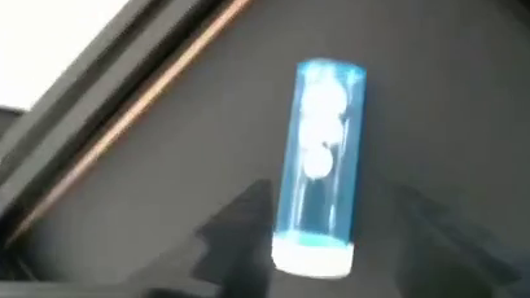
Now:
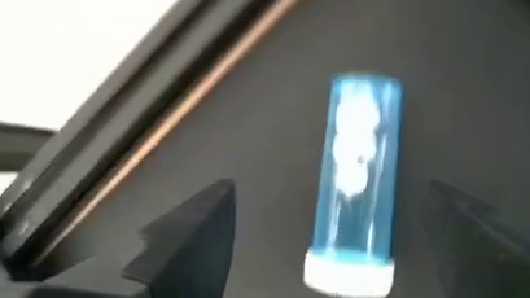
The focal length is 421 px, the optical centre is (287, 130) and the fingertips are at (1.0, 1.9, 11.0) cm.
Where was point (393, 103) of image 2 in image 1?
[357, 89]
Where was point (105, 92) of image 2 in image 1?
[79, 67]
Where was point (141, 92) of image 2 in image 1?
[116, 67]
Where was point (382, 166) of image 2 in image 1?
[345, 150]
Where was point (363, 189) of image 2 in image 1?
[327, 174]
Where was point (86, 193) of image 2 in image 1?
[57, 172]
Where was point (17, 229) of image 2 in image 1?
out of view
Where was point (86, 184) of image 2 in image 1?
[57, 163]
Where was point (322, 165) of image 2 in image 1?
[287, 146]
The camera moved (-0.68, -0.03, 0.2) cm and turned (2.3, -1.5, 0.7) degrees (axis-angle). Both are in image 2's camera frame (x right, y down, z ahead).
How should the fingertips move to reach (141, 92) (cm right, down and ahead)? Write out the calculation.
Match in image 1: (116, 67)
Lens distortion: small, but the parallax is too slight for a reliable depth
Depth ≈ 14.6 cm
Right of the camera = (x − centre x) × depth ÷ focal length = (141 − 287) × 14.6 ÷ 421 = -5.1 cm
Down from the camera = (y − centre y) × depth ÷ focal length = (92 − 130) × 14.6 ÷ 421 = -1.3 cm
From the fingertips = (right, down, depth) − fingertips = (-5.1, -1.3, 14.6) − (1.0, 1.9, 11.0) = (-6.1, -3.2, 3.6) cm
Between the fingers? no
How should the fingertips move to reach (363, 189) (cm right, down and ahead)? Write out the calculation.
Match in image 1: (327, 174)
Lens distortion: small
Without the rotation = (327, 174) rotated by (-2.3, 1.5, -0.7) degrees = (339, 191)
Parallax in x = 339 − 363 = -24 px
Pixels from centre = 339 − 287 = 52 px
Depth = (focal length × move right − pixels from centre × move ahead) ÷ parallax = (421 × (-0.68) − 52 × 0.2) ÷ (-24) = (-286.28 − 10.4) ÷ (-24) = -296.68 ÷ (-24) = 12.4 cm
Right of the camera = (x − centre x) × depth ÷ focal length = (363 − 287) × 12.4 ÷ 421 = 2.2 cm
Down from the camera = (y − centre y) × depth ÷ focal length = (189 − 130) × 12.4 ÷ 421 = 1.7 cm
From the fingertips = (right, down, depth) − fingertips = (2.2, 1.7, 12.4) − (1.0, 1.9, 11.0) = (1.2, -0.2, 1.4) cm
Between the fingers? maybe
